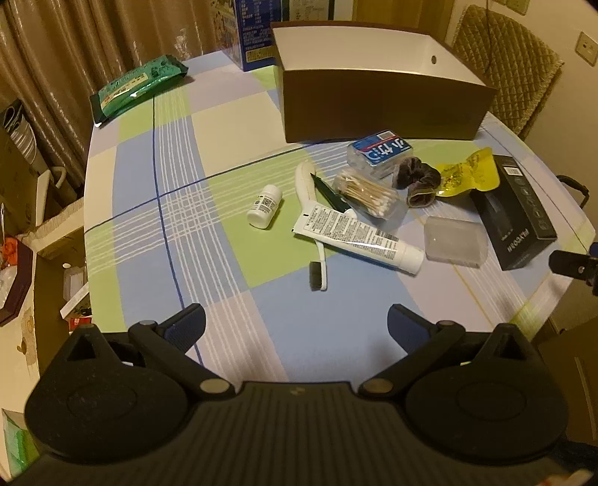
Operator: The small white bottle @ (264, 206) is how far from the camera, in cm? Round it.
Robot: 30cm.
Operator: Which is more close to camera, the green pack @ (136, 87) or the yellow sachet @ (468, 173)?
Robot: The yellow sachet.
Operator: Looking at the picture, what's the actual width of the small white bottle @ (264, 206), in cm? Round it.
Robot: 3cm.
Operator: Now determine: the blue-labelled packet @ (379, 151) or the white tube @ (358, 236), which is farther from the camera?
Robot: The blue-labelled packet.
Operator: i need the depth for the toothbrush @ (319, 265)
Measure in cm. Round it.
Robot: 28cm.
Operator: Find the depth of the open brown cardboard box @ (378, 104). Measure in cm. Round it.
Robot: 35cm.
